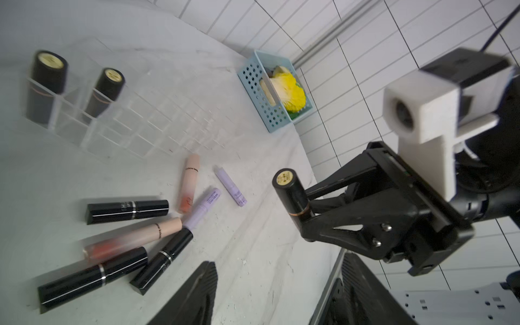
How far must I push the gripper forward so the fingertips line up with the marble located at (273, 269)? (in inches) Approximately 7.2in.
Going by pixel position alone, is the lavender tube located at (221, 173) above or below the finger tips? Above.
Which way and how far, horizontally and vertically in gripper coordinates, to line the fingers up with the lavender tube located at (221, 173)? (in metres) Left by 0.089m / down by 0.081m.
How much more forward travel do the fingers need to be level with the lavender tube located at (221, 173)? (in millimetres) Approximately 234mm.
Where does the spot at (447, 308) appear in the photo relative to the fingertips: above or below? Below.
